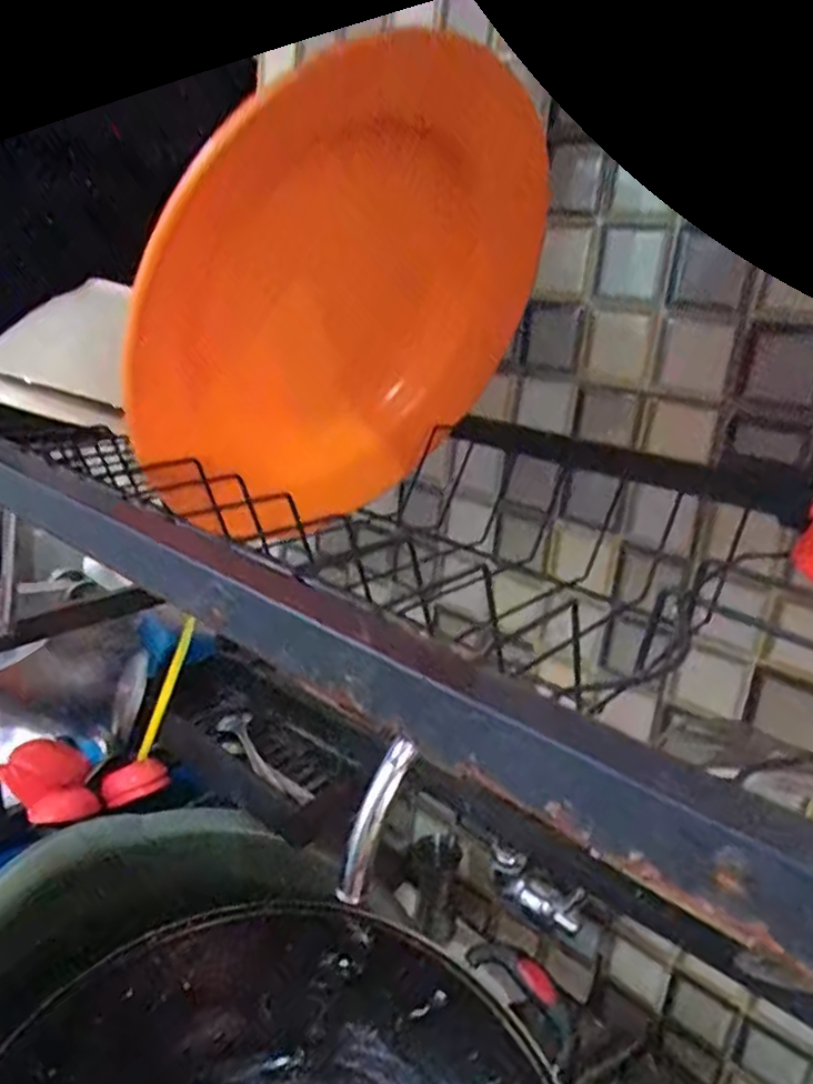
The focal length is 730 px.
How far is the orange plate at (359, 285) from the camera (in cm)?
31.6
